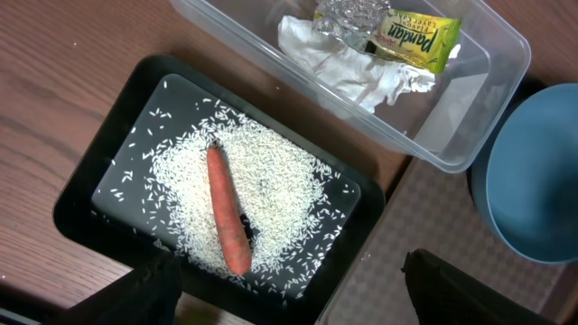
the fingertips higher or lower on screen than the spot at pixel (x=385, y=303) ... higher
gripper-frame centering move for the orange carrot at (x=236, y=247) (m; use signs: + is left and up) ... +0.054, -0.133
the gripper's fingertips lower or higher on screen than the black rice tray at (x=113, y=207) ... lower
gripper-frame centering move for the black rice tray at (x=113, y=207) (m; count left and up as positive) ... +0.180, -0.099
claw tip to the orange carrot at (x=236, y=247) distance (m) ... 0.211
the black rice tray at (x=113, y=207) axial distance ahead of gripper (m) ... 0.175
